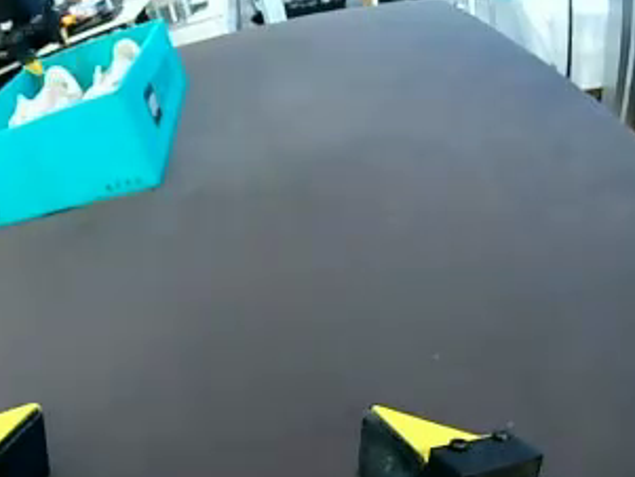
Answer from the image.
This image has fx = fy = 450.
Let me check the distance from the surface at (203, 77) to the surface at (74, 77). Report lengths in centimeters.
Roughly 25.7 centimeters
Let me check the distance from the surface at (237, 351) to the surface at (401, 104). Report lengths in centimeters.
Roughly 42.1 centimeters
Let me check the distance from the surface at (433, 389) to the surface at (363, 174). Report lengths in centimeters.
Roughly 26.3 centimeters
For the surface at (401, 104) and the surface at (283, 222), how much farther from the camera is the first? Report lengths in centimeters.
Roughly 15.5 centimeters
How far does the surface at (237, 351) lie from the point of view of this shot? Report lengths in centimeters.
Roughly 33.8 centimeters
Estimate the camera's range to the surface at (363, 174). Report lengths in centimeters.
Roughly 49.1 centimeters
